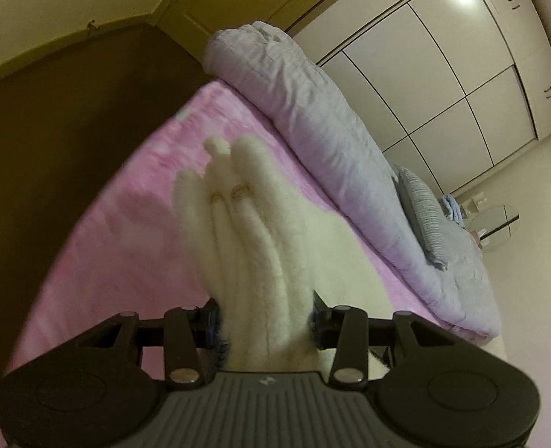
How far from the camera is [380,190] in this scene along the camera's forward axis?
759mm

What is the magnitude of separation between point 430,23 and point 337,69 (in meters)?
0.815

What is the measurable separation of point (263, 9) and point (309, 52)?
441 mm

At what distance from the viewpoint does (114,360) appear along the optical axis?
0.059m

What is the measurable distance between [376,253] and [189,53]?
179.2 cm

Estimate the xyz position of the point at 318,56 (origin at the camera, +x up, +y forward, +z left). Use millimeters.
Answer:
(1151, 1665, -302)

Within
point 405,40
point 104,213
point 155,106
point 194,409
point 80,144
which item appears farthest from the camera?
point 405,40

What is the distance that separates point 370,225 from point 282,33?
702 mm

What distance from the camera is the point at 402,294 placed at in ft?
2.842

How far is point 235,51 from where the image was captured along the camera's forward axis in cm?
55.2

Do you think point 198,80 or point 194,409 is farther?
point 198,80

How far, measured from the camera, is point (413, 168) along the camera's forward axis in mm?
2220

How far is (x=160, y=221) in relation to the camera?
313mm

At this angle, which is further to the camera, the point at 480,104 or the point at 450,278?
the point at 480,104

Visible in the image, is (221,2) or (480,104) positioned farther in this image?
(480,104)

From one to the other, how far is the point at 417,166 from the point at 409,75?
0.825 m

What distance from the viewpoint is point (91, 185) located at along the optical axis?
0.833m

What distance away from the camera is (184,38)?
1.564 metres

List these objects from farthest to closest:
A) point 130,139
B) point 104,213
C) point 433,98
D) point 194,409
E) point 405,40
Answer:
point 433,98 → point 405,40 → point 130,139 → point 104,213 → point 194,409

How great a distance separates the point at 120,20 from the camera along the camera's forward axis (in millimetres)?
1164

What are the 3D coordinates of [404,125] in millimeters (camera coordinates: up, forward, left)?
(778, 1953, -1024)

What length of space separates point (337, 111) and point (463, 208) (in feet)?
6.906

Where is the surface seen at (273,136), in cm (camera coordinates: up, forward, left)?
(20.1, 62.8, 0.5)
